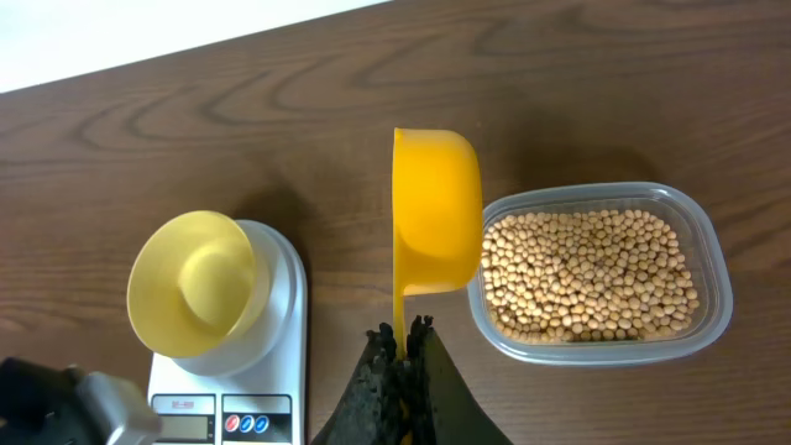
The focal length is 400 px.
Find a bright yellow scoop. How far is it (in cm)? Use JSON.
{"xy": [438, 202], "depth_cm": 10.2}
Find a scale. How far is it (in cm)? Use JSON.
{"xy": [226, 394], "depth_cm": 35.2}
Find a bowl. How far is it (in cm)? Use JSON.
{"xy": [658, 198], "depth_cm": 27.4}
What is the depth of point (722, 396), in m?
0.29
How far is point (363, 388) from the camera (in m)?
0.07
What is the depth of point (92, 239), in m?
0.47
